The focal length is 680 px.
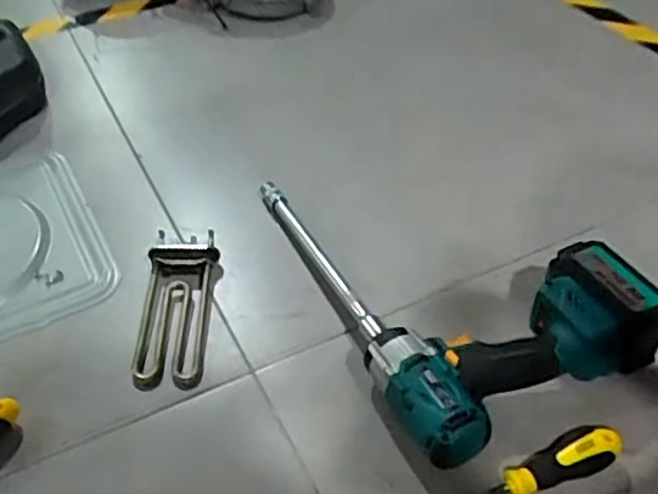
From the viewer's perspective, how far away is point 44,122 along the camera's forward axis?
88.4 centimetres

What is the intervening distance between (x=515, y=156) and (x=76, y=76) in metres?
0.614

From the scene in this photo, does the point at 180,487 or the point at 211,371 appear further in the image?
the point at 211,371

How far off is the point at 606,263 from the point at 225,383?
369 millimetres

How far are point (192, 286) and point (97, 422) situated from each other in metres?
0.168

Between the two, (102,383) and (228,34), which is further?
(228,34)

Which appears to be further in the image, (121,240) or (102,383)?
(121,240)

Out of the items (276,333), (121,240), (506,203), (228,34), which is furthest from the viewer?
(228,34)

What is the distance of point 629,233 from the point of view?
813 millimetres

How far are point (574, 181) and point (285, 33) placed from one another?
0.485 m

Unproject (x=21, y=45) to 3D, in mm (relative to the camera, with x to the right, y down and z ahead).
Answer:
(-424, -278, 916)

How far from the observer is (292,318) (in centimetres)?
69.8

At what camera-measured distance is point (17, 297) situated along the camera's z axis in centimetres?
70.4

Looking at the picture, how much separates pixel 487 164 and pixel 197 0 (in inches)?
21.73

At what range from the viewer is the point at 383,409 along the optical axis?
1.969ft

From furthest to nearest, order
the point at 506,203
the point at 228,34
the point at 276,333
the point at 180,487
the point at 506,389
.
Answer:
1. the point at 228,34
2. the point at 506,203
3. the point at 276,333
4. the point at 506,389
5. the point at 180,487

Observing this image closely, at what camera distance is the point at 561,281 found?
2.099ft

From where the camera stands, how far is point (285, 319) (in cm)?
69.6

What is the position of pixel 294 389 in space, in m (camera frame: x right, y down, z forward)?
(-0.032, 0.133, 0.634)

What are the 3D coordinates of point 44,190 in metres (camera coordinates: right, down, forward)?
(-0.348, -0.069, 0.815)

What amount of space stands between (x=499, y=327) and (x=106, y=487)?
0.400 meters

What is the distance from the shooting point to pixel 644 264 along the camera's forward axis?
80.2 centimetres

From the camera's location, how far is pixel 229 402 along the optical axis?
24.35 inches
